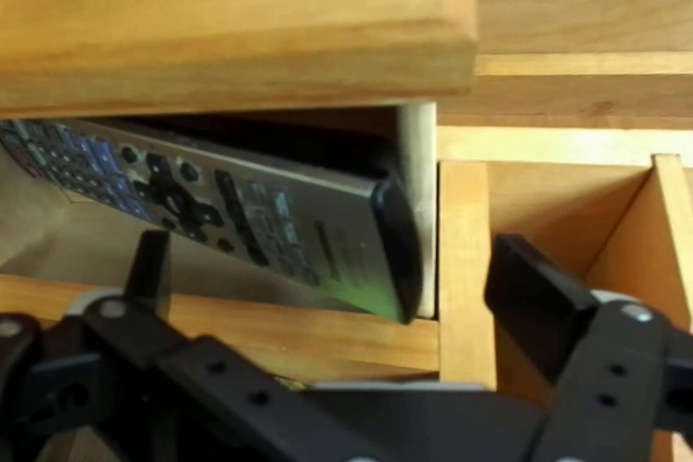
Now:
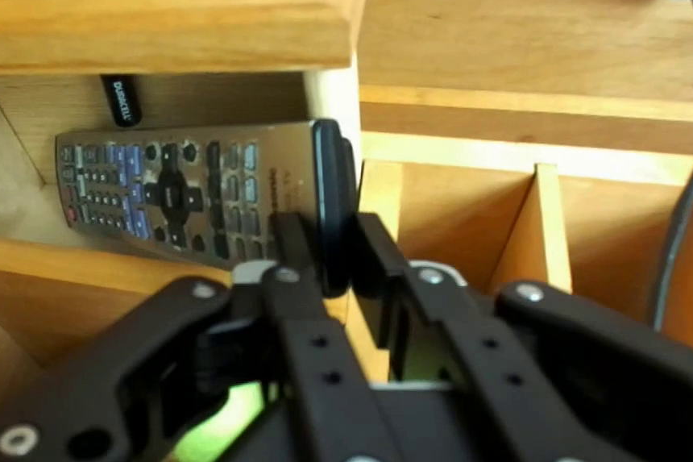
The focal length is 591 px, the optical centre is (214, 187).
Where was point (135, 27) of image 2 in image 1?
[179, 60]
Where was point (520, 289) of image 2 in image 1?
on the gripper
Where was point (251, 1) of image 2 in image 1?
[334, 16]
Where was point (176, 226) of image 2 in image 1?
moved
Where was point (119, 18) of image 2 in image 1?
[157, 48]
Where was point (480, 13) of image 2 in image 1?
out of view
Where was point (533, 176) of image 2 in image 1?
[650, 170]
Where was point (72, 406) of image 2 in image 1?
on the gripper
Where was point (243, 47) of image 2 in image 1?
[326, 79]
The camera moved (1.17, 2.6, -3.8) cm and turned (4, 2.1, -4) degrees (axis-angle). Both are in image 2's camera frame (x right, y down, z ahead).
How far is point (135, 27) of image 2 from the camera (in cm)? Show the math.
Same point in image 1: (179, 60)
Lens distortion: small
Corrected for the turn = (179, 60) rotated by (-4, -2.1, 4) degrees = (165, 99)
Disparity in y = 99 - 27 = 72 px
Pixels from centre = 99 - 187 = -88 px
Depth = (focal length * move down - pixels from centre * move ahead) / disparity = (591 * 2.6 - (-88) * (-3.8)) / 72 = (1536.6 - 334.4) / 72 = 1202.2 / 72 = 16.7 cm
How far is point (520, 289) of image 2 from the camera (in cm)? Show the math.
Same point in image 1: it moves with the camera, so can't triangulate
Depth by eye ~ 12.0 cm
